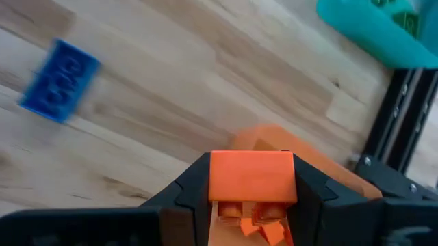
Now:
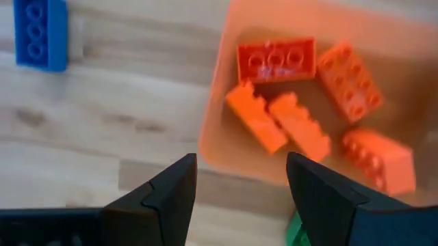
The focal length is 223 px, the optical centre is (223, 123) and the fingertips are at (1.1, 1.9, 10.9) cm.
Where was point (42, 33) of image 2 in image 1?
[65, 84]
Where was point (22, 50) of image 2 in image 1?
[34, 93]
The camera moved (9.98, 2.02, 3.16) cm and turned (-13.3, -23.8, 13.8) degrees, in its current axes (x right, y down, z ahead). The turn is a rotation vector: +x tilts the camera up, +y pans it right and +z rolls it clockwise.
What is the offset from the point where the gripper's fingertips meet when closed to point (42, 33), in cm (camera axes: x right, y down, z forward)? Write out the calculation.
Same point in image 1: (65, 84)
Lens distortion: small
Without the rotation = (65, 84) rotated by (13.3, 23.8, -13.8) degrees = (164, 64)
Parallax in x = 164 - 42 = 122 px
Pixels from centre = 164 - 223 = -59 px
Depth = (focal length * move right - pixels from centre * move ahead) / parallax = (223 * 9.98 - (-59) * 3.16) / 122 = (2225.54 - (-186.44)) / 122 = 2411.98 / 122 = 19.8 cm
Right of the camera ~ -16.3 cm
Down from the camera ~ -8.2 cm
From the fingertips = (right, down, depth) - fingertips = (-16.3, -8.2, 19.8) - (1.1, 1.9, 10.9) = (-17.4, -10.1, 8.9) cm
Between the fingers? no
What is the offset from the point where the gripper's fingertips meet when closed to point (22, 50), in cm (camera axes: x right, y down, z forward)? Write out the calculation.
Same point in image 1: (34, 93)
Lens distortion: small
Without the rotation = (34, 93) rotated by (13.3, 23.8, -13.8) degrees = (146, 79)
Parallax in x = 146 - 22 = 124 px
Pixels from centre = 146 - 223 = -77 px
Depth = (focal length * move right - pixels from centre * move ahead) / parallax = (223 * 9.98 - (-77) * 3.16) / 124 = (2225.54 - (-243.32)) / 124 = 2468.86 / 124 = 19.9 cm
Right of the camera ~ -18.2 cm
Down from the camera ~ -6.6 cm
From the fingertips = (right, down, depth) - fingertips = (-18.2, -6.6, 19.9) - (1.1, 1.9, 10.9) = (-19.3, -8.5, 9.0) cm
Between the fingers? no
